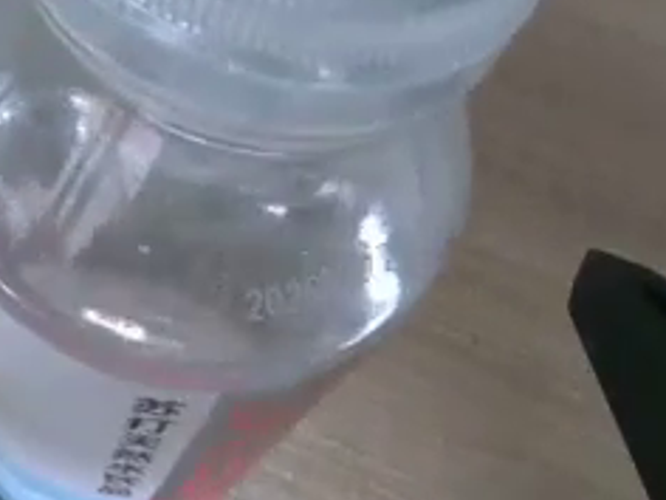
[INFO] depth to the point at 636,108: 350mm
[INFO] the point at 170,60 depth from viewpoint: 75mm
[INFO] 3D dist the point at 602,487 to the point at 402,24: 233mm
